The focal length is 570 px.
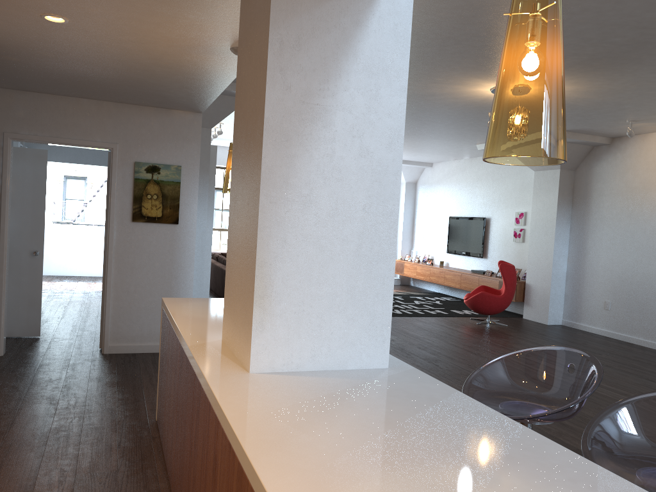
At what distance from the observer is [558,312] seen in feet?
30.7

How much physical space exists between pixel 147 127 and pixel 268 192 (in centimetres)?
400

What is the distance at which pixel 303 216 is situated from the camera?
2237mm

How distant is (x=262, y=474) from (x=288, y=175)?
1.19 m

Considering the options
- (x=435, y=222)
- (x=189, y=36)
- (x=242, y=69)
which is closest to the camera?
(x=242, y=69)

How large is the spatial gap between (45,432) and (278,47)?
2938 mm

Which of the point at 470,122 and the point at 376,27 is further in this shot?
the point at 470,122

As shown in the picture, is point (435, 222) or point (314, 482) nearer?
point (314, 482)

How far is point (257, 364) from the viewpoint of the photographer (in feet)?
7.25

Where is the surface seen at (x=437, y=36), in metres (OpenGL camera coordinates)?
(0.87, 1.67, -4.54)

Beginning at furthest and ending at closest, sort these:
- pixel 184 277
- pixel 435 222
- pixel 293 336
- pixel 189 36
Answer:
pixel 435 222
pixel 184 277
pixel 189 36
pixel 293 336

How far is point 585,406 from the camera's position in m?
4.94

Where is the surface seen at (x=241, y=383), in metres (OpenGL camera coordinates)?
(-0.31, -0.50, -2.06)

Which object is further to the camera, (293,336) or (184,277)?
(184,277)

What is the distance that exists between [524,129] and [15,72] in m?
4.74

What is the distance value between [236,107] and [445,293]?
34.8 ft

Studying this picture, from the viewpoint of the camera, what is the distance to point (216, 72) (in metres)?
4.15

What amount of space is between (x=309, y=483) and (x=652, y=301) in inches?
314

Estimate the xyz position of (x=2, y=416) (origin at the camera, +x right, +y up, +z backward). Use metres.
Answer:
(-2.22, -1.16, -3.87)

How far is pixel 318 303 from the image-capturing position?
2.28 metres

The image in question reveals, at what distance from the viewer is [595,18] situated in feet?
13.0

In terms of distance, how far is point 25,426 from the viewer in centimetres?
371

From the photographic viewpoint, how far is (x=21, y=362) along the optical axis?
519 centimetres
